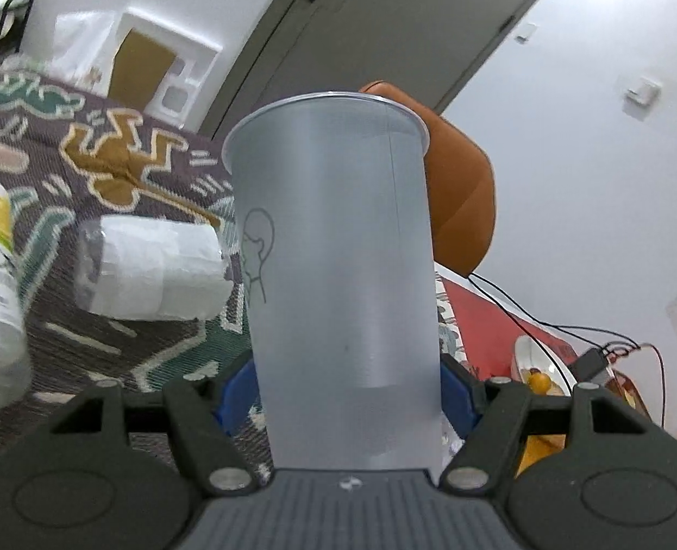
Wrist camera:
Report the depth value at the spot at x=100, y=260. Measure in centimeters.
20.5
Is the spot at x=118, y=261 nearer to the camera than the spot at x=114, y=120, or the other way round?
spot at x=118, y=261
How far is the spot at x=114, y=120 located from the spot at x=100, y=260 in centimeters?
26.4
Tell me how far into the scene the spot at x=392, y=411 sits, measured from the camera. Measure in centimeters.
11.1
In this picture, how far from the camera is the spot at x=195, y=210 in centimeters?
36.4
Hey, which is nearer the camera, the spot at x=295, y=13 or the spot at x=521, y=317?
spot at x=521, y=317
